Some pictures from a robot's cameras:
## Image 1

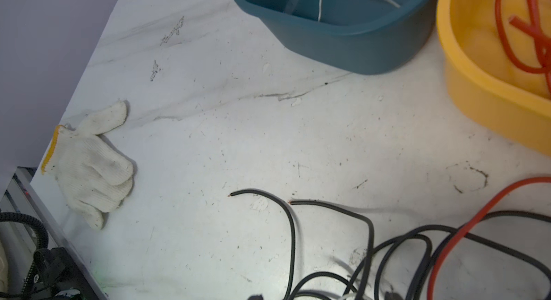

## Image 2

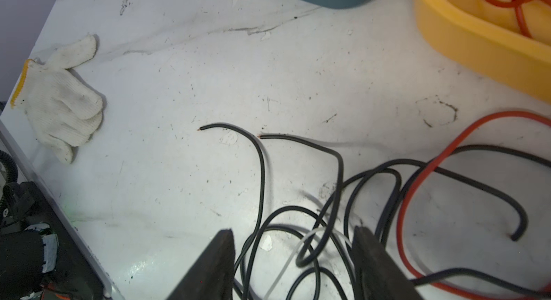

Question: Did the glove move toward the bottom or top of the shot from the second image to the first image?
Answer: bottom

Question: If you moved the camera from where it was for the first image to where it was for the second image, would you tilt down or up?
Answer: down

